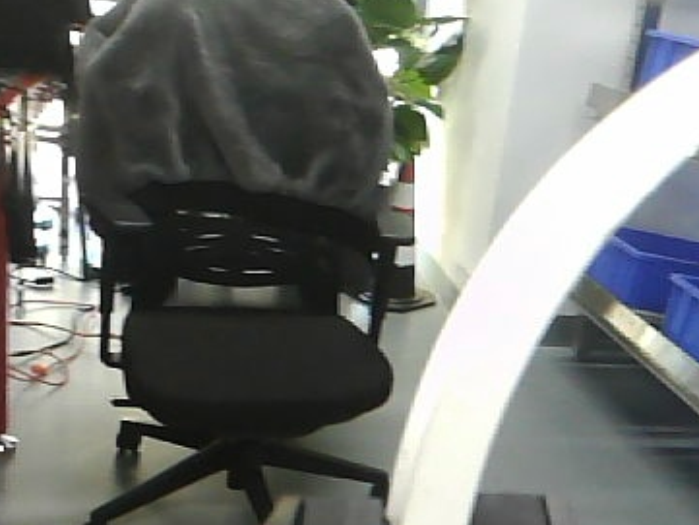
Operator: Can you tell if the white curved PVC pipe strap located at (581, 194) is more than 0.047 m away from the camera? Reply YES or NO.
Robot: YES
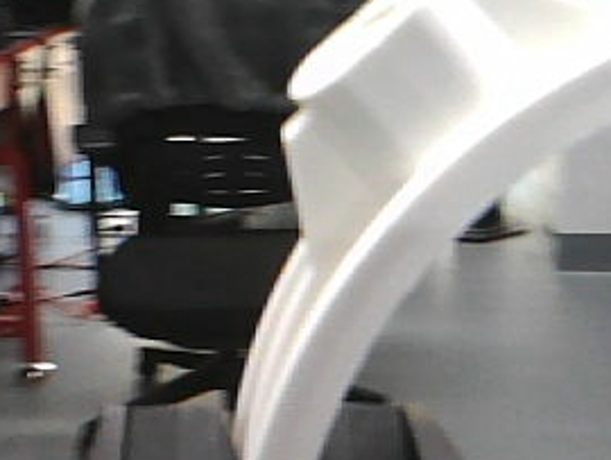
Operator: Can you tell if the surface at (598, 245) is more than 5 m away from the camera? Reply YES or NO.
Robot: NO
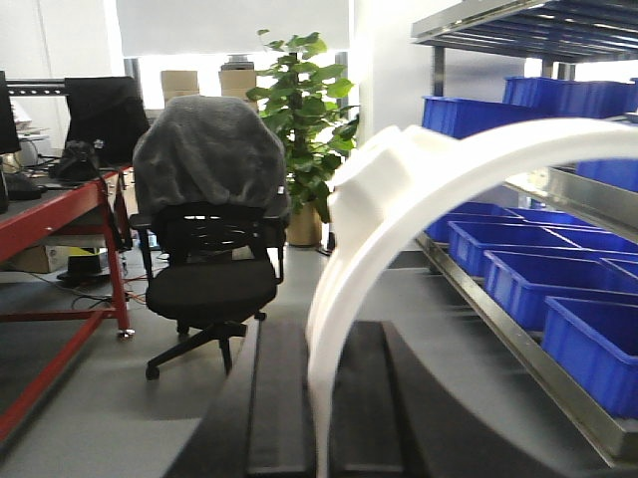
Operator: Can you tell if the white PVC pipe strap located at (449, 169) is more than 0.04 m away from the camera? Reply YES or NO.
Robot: YES
